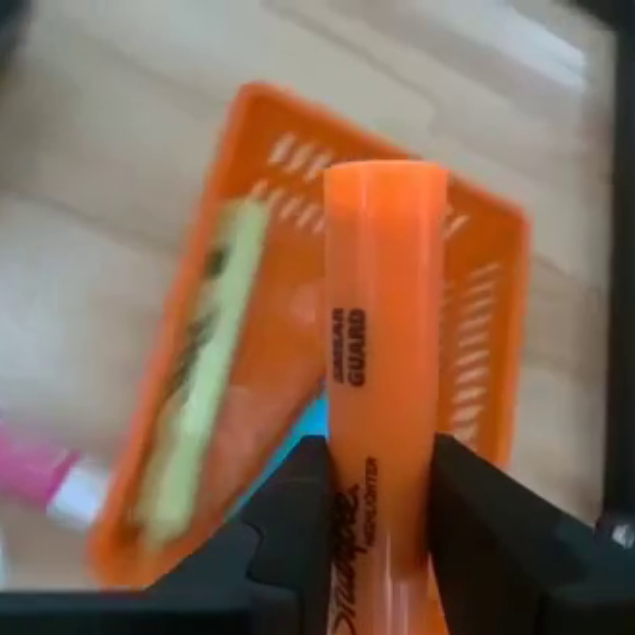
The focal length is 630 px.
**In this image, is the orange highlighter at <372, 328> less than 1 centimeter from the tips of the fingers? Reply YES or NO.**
NO

